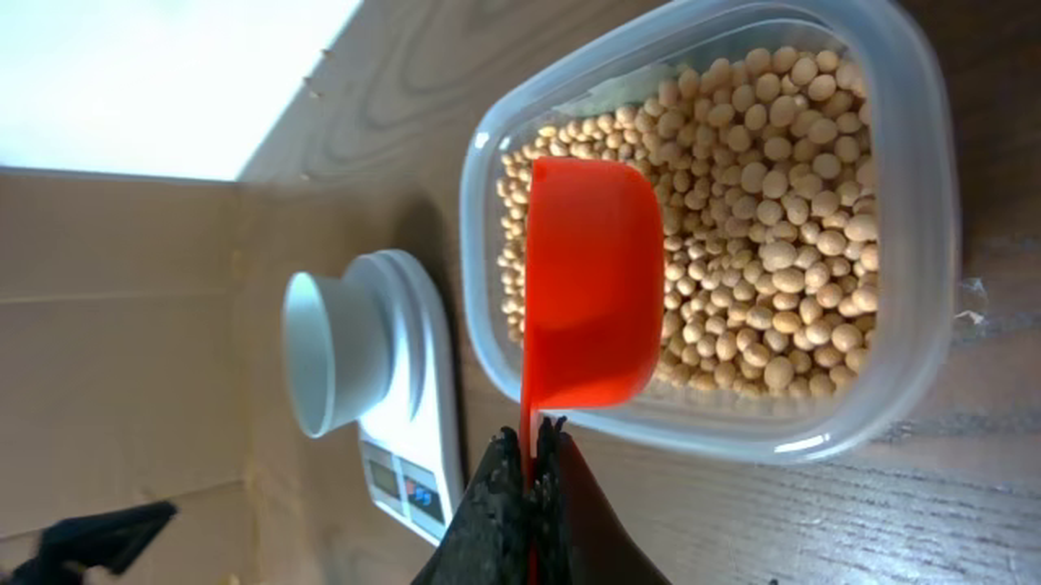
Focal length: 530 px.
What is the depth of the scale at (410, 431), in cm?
41.2
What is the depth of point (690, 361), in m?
0.157
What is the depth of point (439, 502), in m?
0.367
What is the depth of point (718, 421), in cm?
13.4
